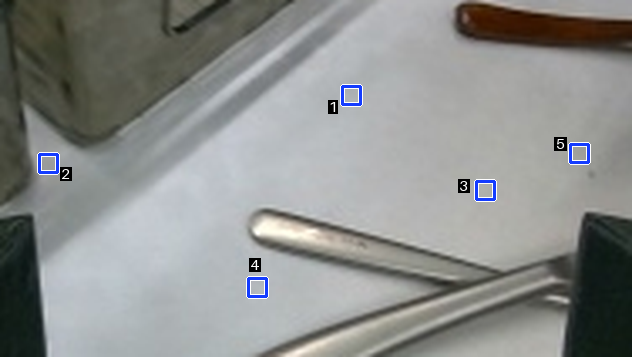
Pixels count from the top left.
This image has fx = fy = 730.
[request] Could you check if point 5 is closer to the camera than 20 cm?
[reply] No
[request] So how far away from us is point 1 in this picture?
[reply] Roughly 28.2 cm
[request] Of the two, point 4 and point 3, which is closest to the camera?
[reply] Point 4
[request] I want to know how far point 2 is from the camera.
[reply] Roughly 23.5 cm
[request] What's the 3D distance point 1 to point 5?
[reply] Roughly 9.0 cm
